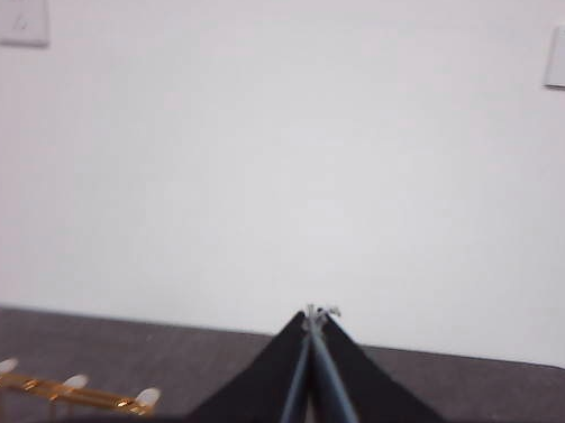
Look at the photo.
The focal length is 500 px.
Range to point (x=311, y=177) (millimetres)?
828 millimetres

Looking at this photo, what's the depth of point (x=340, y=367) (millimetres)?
97 millimetres

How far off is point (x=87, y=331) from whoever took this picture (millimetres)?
878 millimetres

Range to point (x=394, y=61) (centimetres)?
76 centimetres

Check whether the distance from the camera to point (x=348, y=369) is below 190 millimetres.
Yes

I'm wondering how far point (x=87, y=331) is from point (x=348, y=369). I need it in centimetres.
87 centimetres

